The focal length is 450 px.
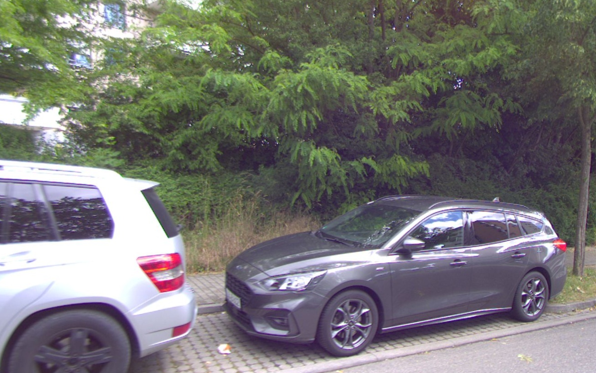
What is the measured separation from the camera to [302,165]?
28.7 ft

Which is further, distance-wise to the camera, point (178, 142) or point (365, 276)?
point (178, 142)

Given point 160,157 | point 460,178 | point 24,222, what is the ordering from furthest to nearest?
point 460,178 → point 160,157 → point 24,222

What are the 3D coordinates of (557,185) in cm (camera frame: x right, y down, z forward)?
(754, -5, 1231)

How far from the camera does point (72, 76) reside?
388 inches

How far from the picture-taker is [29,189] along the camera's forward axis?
3314 millimetres

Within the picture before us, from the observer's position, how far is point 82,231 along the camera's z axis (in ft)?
11.1

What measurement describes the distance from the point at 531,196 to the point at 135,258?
445 inches

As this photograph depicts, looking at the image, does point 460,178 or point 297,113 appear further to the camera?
point 460,178

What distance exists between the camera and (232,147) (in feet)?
35.3

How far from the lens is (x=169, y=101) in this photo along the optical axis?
897cm

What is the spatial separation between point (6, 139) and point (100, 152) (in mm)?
1644

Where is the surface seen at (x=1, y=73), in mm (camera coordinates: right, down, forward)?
(-6259, -2290, 10617)

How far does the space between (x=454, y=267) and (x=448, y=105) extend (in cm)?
535

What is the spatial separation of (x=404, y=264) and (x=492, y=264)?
4.23ft

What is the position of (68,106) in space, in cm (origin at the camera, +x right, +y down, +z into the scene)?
(-458, -153, 984)

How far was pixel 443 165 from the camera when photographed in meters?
10.6

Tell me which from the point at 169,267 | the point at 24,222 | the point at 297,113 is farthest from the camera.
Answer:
the point at 297,113

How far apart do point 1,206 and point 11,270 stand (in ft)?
1.35

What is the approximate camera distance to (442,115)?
9529 millimetres

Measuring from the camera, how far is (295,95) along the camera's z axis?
7.29 meters

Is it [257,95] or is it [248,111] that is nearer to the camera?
[257,95]

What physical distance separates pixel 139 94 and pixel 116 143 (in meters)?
1.06
